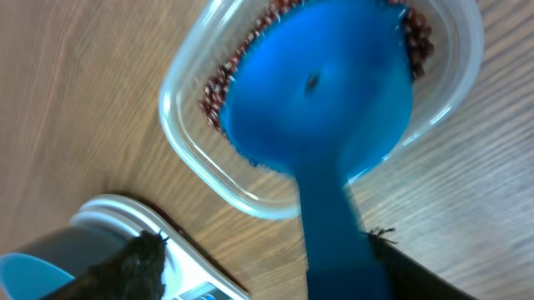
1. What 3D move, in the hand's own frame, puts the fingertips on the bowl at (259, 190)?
0.6 centimeters left / 7.3 centimeters down / 14.7 centimeters forward.
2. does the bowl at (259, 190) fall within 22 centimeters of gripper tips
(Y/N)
Y.
